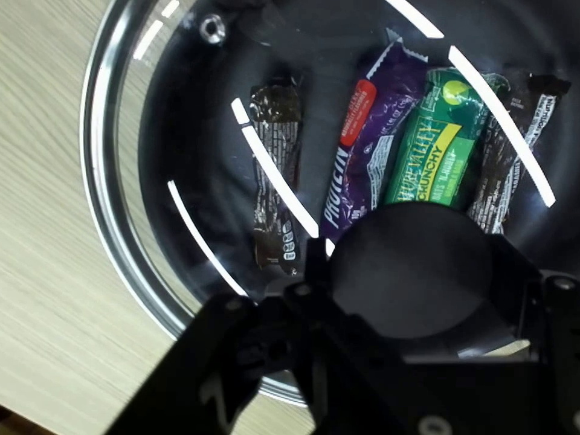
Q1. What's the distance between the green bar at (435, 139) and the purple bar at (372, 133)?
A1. 1.6 in

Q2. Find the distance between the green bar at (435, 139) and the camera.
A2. 9.9 in

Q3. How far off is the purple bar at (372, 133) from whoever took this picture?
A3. 9.6 in

